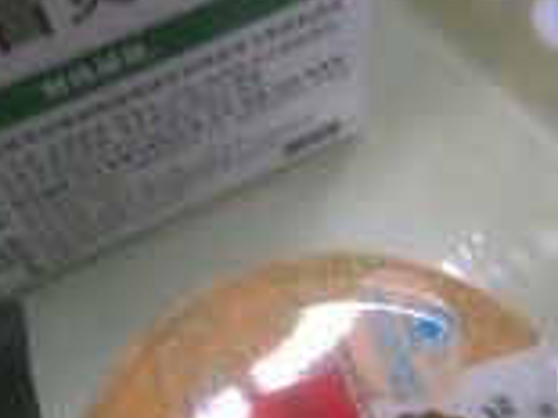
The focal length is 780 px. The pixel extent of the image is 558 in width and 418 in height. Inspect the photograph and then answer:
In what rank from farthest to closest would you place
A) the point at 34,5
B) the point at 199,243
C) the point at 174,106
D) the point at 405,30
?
1. the point at 405,30
2. the point at 199,243
3. the point at 174,106
4. the point at 34,5

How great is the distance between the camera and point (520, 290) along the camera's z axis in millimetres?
130

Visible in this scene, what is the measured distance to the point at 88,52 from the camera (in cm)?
9.5

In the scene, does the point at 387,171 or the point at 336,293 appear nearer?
the point at 336,293

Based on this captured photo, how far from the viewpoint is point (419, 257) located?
5.24 inches

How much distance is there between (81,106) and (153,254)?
1.51 inches

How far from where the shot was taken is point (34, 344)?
0.423ft

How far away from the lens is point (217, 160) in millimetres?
127

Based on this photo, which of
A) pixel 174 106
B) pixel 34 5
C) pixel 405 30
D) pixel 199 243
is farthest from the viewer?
pixel 405 30

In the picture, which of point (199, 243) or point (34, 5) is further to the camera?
point (199, 243)

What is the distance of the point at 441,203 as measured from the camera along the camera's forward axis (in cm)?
13.8

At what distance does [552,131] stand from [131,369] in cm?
8.9

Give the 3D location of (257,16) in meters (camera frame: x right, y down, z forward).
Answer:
(-0.003, -0.025, 0.105)

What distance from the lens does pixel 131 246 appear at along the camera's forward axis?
0.135m

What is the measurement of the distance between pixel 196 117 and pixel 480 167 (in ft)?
0.180

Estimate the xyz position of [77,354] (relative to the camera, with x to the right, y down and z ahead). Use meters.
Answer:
(-0.033, 0.024, 0.127)

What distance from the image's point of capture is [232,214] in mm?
137

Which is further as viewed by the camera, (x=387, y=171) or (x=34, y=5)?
(x=387, y=171)

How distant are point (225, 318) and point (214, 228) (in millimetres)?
36

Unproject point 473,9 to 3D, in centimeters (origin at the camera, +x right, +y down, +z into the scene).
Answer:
(3.5, -3.6, 14.4)

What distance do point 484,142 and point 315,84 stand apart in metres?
0.038

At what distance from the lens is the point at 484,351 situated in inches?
3.92

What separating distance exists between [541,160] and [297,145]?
4.4cm
